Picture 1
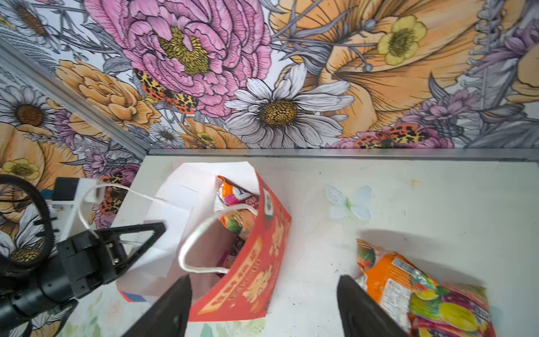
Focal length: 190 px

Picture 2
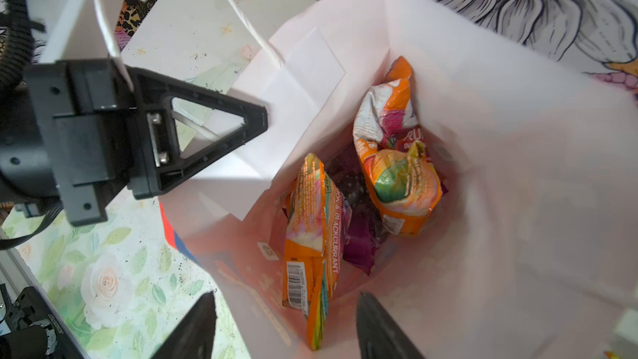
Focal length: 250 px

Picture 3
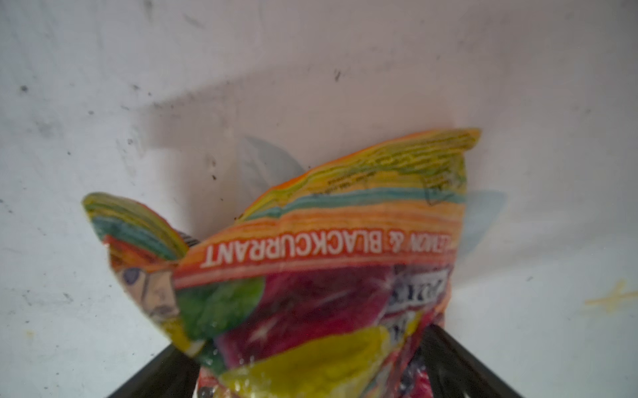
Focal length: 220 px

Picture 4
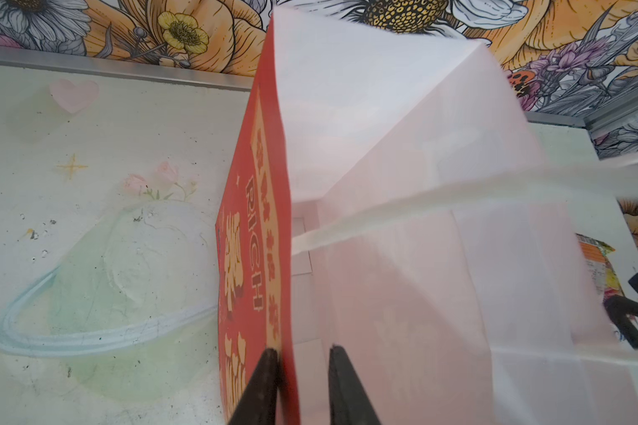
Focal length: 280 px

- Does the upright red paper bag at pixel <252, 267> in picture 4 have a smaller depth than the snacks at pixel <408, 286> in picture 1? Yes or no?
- Yes.
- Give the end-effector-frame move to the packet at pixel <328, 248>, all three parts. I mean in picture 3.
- Right by 5 mm / up by 56 mm / back by 18 mm.
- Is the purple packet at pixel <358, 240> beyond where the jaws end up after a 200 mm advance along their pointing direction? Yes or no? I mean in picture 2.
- No.
